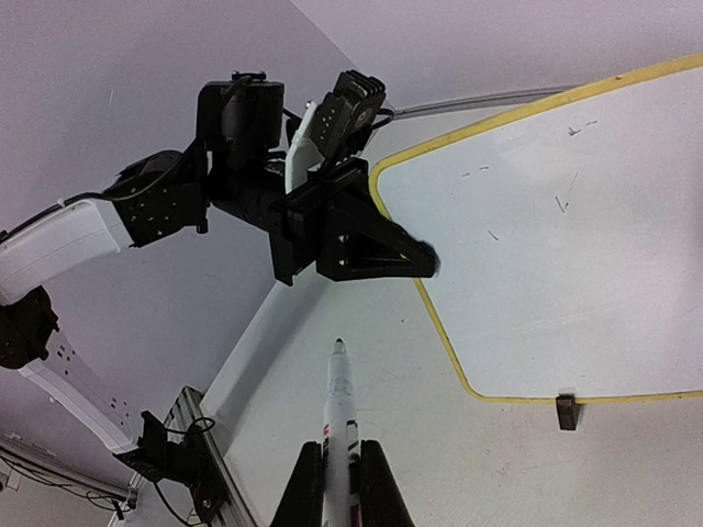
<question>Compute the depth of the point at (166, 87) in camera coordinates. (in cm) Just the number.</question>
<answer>56.5</answer>
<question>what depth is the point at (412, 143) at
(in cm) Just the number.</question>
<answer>65.4</answer>
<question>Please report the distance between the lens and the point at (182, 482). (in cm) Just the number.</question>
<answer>49.6</answer>
